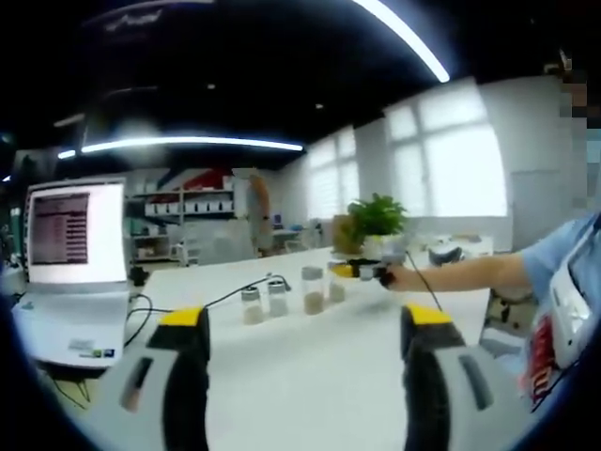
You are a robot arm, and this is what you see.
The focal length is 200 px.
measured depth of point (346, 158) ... 3.51 metres.
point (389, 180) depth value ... 2.74 metres.
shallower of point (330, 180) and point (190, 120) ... Point (190, 120).
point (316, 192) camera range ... 4.33 metres.
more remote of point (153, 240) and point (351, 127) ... Point (153, 240).
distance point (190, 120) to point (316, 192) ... 3.05 metres.
